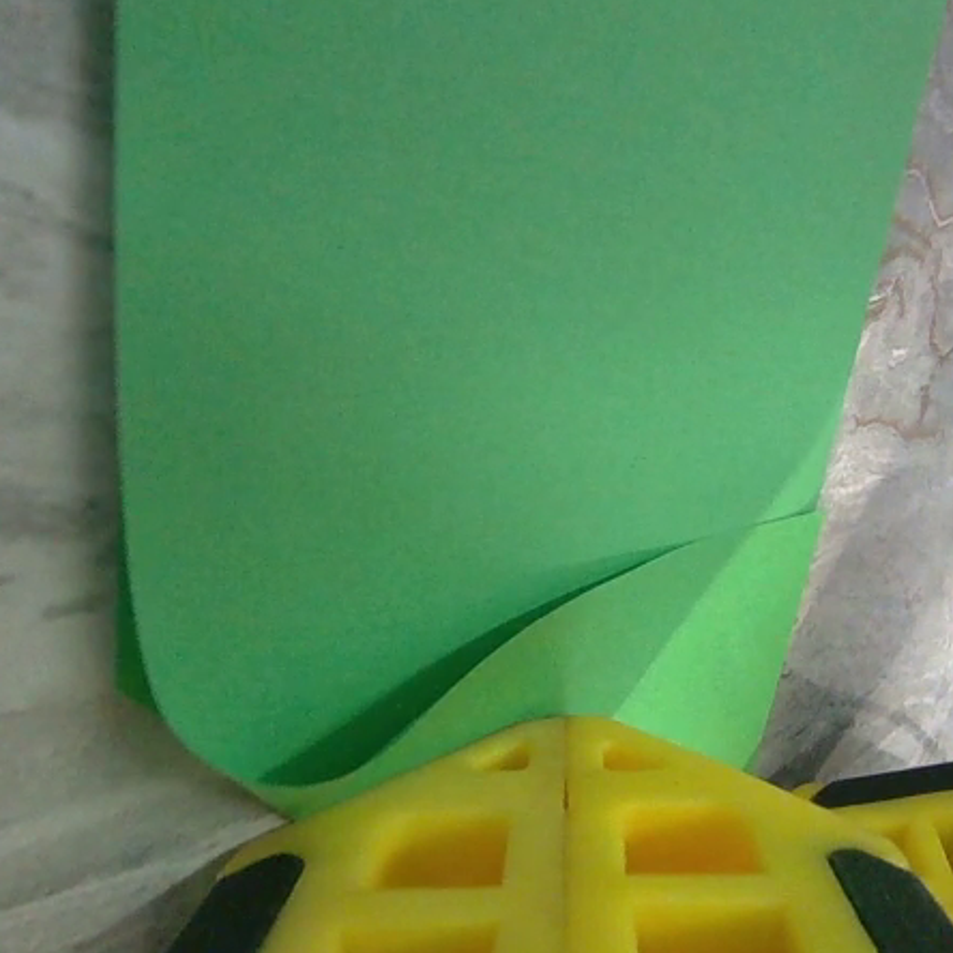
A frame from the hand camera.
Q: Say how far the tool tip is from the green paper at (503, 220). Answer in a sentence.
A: The gap between the jaw tips and the green paper at (503, 220) is about 6 cm.
